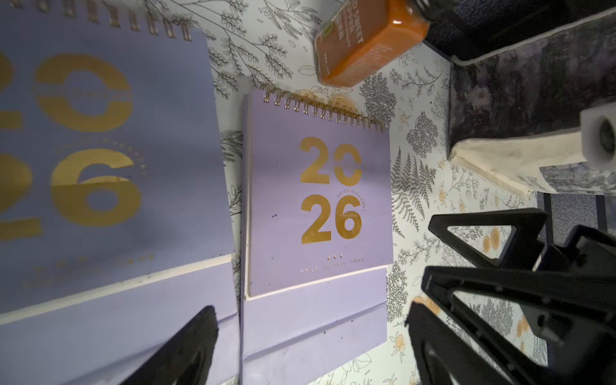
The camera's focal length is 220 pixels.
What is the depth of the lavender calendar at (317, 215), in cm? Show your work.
Physical size: about 13.4 cm
Opposite edges: (314, 106), (319, 279)
Apparent size = sqrt((319 - 314)^2 + (279 - 106)^2) = 173 px
Depth = focal length * physical size / apparent size = 220 * 13.4 / 173 = 17.0 cm
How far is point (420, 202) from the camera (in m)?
0.280
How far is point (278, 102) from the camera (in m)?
0.164
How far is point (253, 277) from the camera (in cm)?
14.5
